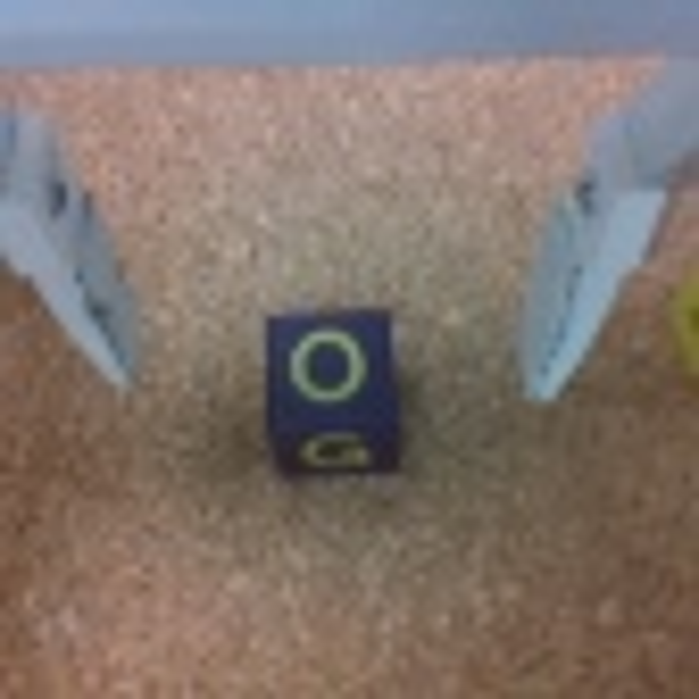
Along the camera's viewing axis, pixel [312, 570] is 24 centimeters out.
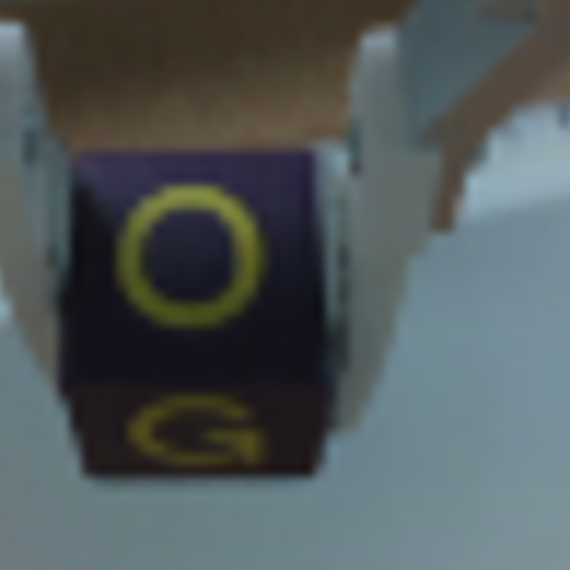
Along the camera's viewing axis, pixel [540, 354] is 40 centimeters out.
